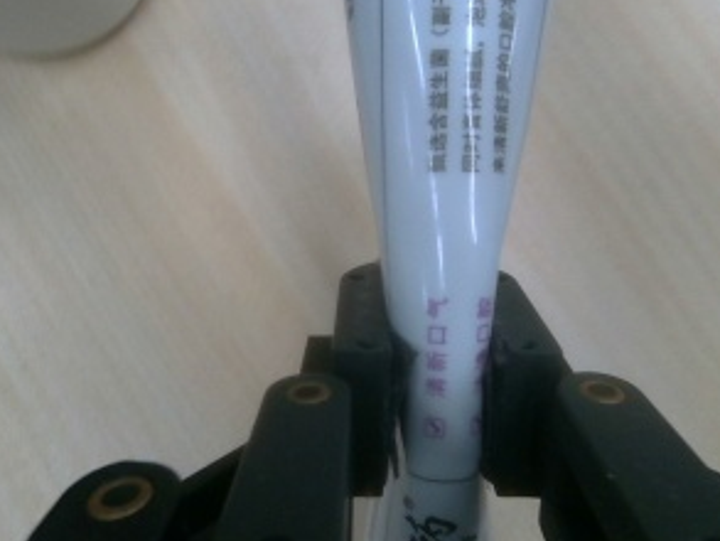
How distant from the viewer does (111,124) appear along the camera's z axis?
0.552 feet

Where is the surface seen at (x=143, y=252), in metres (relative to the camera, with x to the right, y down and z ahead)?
(-0.066, -0.006, 0.165)

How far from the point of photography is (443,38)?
2.60 inches

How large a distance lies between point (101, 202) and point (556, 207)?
0.143 m

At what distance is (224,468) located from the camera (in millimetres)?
67

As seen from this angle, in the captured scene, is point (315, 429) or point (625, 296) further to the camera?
point (625, 296)

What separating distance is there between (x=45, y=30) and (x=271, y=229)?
0.089m

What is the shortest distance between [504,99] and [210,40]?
13.4 centimetres

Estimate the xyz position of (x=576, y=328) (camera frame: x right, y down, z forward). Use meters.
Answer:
(0.069, 0.018, 0.168)

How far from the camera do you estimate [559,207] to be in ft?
0.563

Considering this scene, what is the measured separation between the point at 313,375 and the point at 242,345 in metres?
0.095

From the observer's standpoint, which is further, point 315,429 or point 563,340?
point 563,340

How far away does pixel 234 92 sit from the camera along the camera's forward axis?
171 millimetres

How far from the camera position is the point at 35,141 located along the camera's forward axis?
0.549 feet

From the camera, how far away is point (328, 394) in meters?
0.069

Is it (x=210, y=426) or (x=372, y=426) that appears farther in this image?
(x=210, y=426)

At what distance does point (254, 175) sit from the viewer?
16.8cm

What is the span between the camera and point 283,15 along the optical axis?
174 millimetres

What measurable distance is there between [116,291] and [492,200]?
0.431 ft

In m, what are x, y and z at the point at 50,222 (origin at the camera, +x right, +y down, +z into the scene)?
(-0.095, -0.015, 0.165)

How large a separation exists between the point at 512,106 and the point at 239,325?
117mm
